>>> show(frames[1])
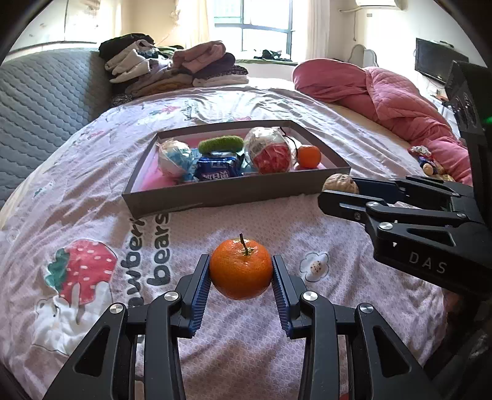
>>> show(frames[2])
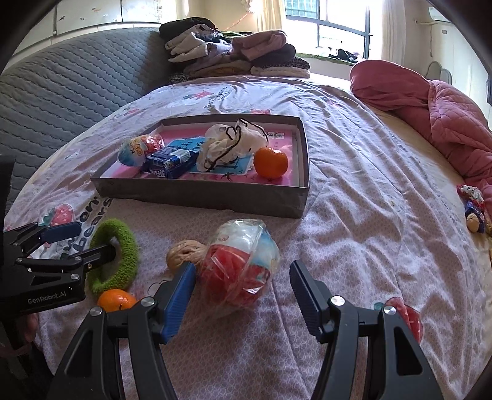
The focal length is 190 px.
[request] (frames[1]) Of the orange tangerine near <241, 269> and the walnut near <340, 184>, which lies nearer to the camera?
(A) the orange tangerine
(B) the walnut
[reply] A
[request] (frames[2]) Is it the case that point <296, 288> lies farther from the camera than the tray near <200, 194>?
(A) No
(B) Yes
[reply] A
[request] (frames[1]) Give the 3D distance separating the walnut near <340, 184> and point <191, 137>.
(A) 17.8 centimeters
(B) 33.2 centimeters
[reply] B
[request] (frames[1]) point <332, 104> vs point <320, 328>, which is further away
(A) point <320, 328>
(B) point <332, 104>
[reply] B
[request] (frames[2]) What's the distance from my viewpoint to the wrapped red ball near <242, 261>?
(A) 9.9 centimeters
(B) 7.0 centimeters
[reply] A
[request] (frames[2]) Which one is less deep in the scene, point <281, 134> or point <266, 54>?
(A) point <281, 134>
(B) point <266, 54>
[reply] A
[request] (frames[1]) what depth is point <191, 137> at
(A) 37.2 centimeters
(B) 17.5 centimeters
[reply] A
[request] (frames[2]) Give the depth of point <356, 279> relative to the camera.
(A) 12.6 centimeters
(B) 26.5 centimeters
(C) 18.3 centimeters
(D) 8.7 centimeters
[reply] A
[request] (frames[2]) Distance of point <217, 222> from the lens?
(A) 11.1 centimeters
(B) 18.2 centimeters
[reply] B
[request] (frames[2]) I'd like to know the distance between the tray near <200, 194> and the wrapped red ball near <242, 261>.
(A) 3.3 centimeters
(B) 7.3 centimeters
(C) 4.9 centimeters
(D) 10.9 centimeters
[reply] D
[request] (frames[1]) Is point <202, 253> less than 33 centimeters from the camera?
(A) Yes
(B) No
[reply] A
